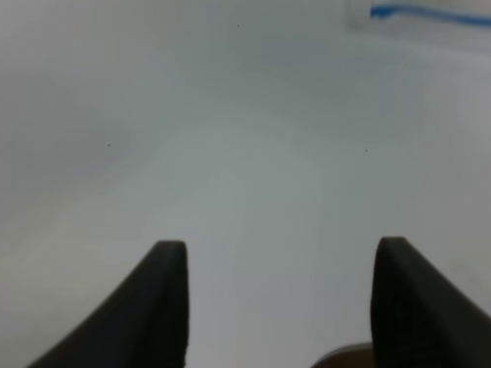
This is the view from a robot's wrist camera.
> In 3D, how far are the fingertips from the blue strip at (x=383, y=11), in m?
Around 0.374 metres
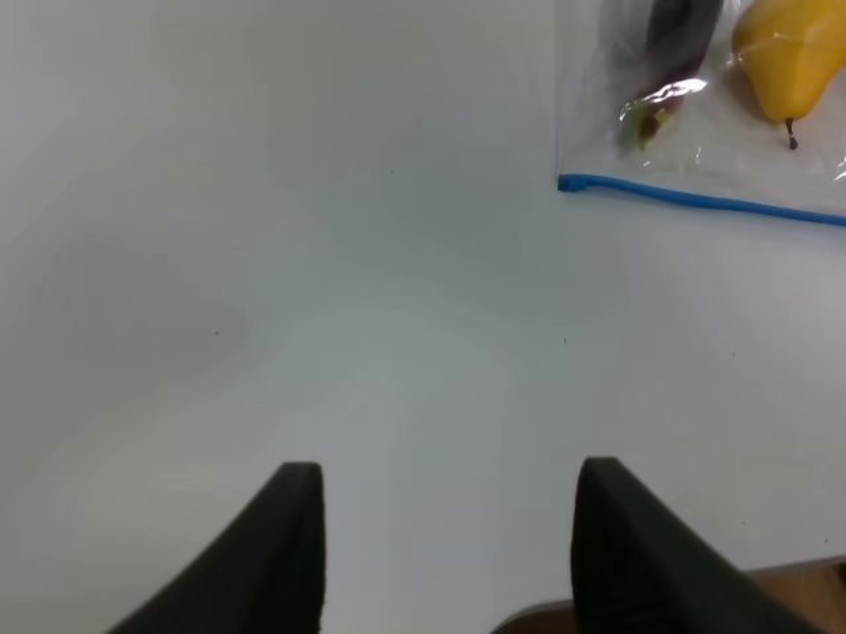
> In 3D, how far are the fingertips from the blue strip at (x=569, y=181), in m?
Around 0.344 metres
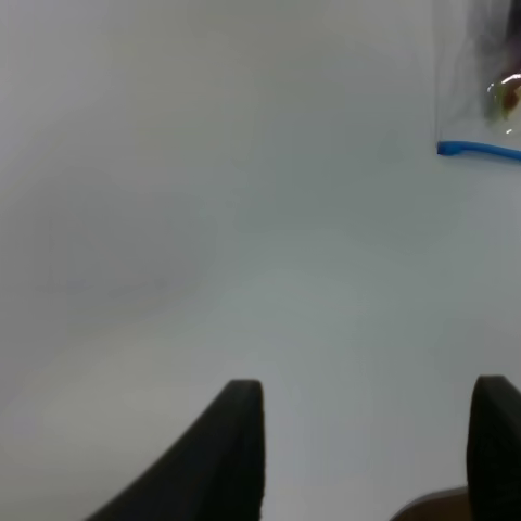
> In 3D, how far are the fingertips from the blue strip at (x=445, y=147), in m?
Around 0.345 metres
